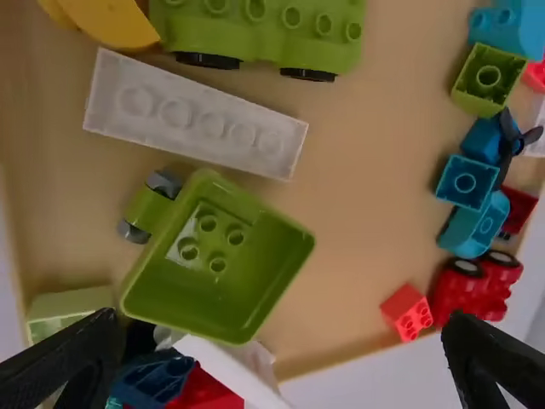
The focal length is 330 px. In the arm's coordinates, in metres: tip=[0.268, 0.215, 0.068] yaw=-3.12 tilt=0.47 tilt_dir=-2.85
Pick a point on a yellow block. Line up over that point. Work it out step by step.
Yellow block: at (116, 23)
Where the gripper would land: (212, 236)
Error right in the picture: about -0.028 m
Error up in the picture: about 0.086 m
Picture right, in the arm's axes = (cos(yaw), sin(yaw)) = (cos(-3.12), sin(-3.12)) = (-1.000, -0.022)
Picture up, in the arm's axes = (-sin(yaw), cos(yaw)) = (0.022, -1.000)
Move = error right * picture right + error up * picture up = -0.028 * (-1.000, -0.022) + 0.086 * (0.022, -1.000) = (0.030, -0.085) m
Goal = tip + move = (0.268, 0.215) + (0.030, -0.085) = (0.298, 0.130) m
Distance to move = sqrt(0.030^2 + (-0.085)^2) = 0.090 m
Lined up to begin with (within 0.02 m)? 0.090 >= 0.02, so no
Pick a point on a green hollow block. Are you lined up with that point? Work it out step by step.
Green hollow block: at (489, 77)
Where the gripper would land: (212, 236)
Error right in the picture: about 0.183 m
Error up in the picture: about 0.073 m
Picture right, in the arm's axes = (cos(yaw), sin(yaw)) = (cos(-3.12), sin(-3.12)) = (-1.000, -0.022)
Picture up, in the arm's axes = (-sin(yaw), cos(yaw)) = (0.022, -1.000)
Move = error right * picture right + error up * picture up = 0.183 * (-1.000, -0.022) + 0.073 * (0.022, -1.000) = (-0.181, -0.077) m
Goal = tip + move = (0.268, 0.215) + (-0.181, -0.077) = (0.087, 0.138) m
Distance to move = sqrt((-0.181)^2 + (-0.077)^2) = 0.197 m
Lined up (within 0.02 m)? 0.197 >= 0.02, so no
